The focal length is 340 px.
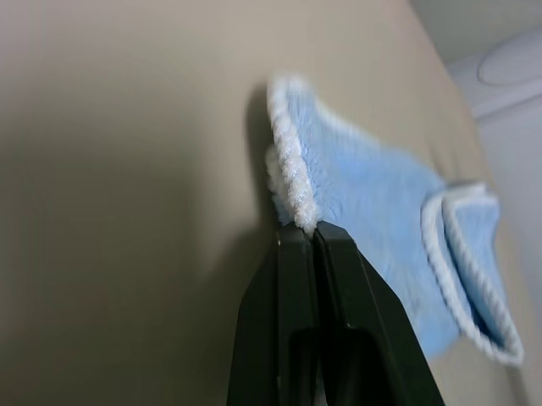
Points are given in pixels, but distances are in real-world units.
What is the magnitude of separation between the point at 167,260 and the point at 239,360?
0.03 m

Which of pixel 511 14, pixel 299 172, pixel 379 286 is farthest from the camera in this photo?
pixel 511 14

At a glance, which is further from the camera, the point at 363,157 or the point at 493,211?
the point at 493,211

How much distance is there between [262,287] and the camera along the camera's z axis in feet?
0.22

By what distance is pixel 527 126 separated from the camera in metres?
0.83

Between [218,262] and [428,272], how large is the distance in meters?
0.13

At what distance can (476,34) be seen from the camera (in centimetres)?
85.1

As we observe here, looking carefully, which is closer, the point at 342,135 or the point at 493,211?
the point at 342,135

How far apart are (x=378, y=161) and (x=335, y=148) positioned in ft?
0.14

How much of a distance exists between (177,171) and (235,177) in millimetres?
20

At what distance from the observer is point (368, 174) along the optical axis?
15.5 centimetres

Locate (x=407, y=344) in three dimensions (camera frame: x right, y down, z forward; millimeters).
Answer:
(25, 25, 60)

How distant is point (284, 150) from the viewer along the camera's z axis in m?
0.10

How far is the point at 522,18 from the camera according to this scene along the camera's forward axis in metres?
0.83

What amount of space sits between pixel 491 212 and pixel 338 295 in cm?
23.8

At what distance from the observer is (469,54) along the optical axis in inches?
34.98

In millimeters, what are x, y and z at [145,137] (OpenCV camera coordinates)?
(-31, -17, 83)

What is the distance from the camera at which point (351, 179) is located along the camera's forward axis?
14.0cm

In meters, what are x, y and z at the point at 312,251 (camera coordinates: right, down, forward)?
(0.009, 0.011, 0.077)

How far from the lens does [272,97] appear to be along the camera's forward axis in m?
0.10

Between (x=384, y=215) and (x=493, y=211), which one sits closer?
(x=384, y=215)

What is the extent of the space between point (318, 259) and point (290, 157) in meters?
0.03

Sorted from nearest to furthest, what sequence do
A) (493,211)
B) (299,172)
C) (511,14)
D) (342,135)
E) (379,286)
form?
1. (379,286)
2. (299,172)
3. (342,135)
4. (493,211)
5. (511,14)
